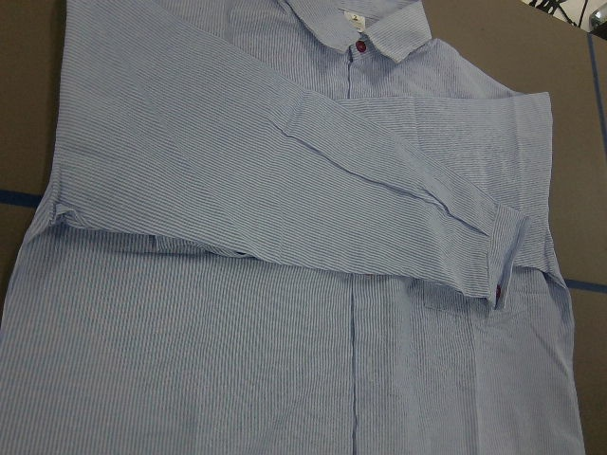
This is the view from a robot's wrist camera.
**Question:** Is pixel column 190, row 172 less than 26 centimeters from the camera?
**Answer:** No

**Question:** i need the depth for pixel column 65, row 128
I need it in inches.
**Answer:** 13.2 inches or so.

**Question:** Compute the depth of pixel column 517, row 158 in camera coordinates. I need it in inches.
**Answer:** That's 20.0 inches.

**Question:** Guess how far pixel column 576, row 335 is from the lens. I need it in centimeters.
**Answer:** The depth is 49.6 centimeters.

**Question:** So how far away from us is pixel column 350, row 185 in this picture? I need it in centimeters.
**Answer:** Estimated at 41.8 centimeters.

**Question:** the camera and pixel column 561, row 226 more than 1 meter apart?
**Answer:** No

